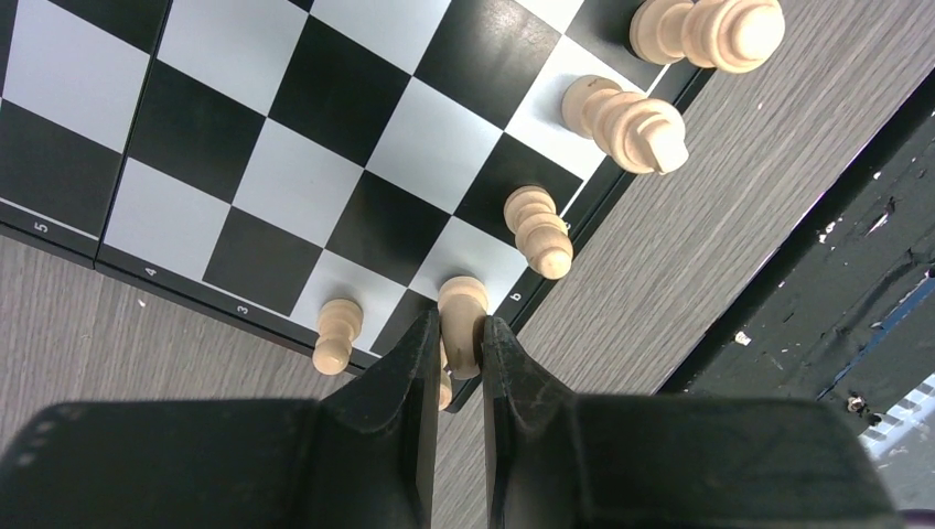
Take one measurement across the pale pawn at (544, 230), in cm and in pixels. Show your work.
Real size ≈ 1.5 cm
Opposite edges: (516, 245), (563, 221)
Apparent size = sqrt((563 - 516)^2 + (245 - 221)^2) = 53 px
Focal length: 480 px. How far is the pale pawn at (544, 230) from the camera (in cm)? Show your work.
Depth = focal length * real size / apparent size = 480 * 1.5 / 53 = 13.6 cm
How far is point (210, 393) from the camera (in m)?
0.206
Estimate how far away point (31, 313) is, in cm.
18.2
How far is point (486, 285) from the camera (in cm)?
17.2
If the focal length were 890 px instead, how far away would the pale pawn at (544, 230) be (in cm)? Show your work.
Depth = focal length * real size / apparent size = 890 * 1.5 / 53 = 25.2 cm
